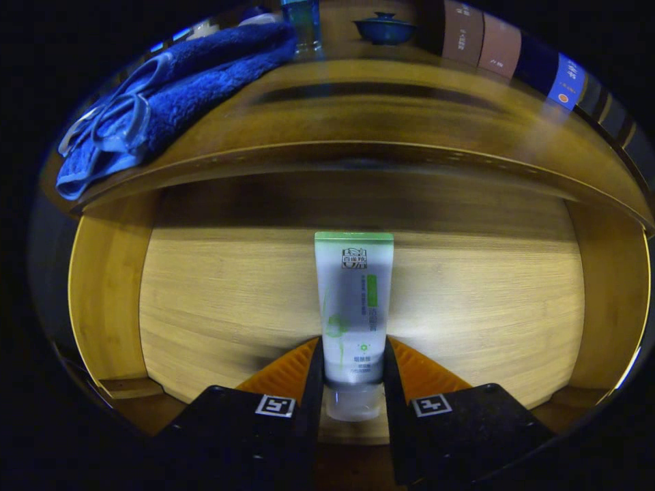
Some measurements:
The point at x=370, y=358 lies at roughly 0.10 meters from the camera.
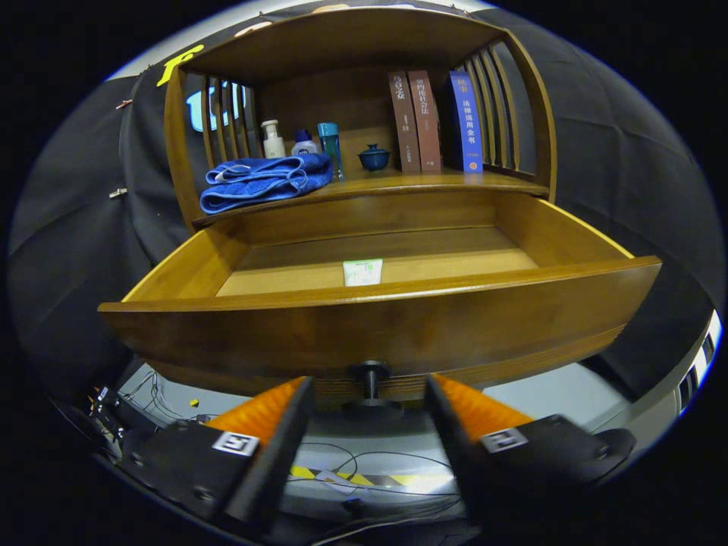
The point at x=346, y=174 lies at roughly 0.48 meters from the camera.
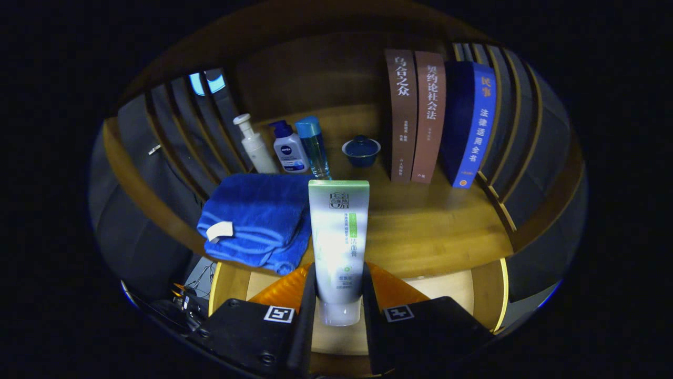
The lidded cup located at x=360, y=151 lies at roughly 0.31 meters from the camera.
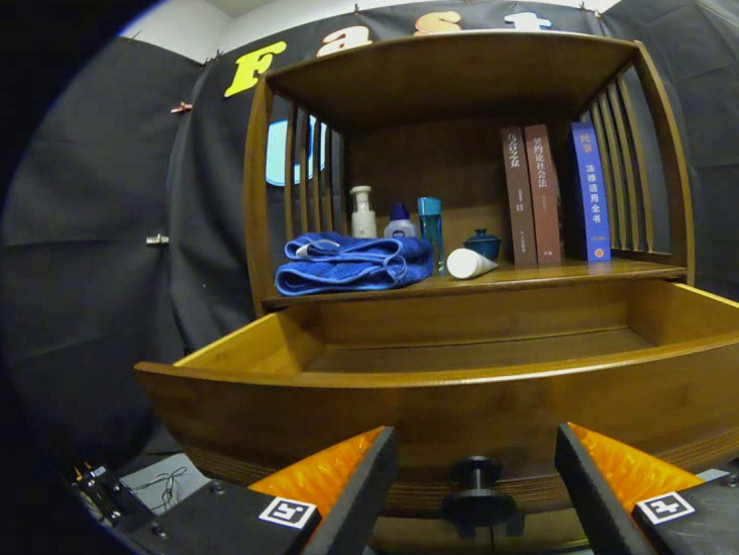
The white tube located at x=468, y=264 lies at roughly 0.37 meters from the camera.
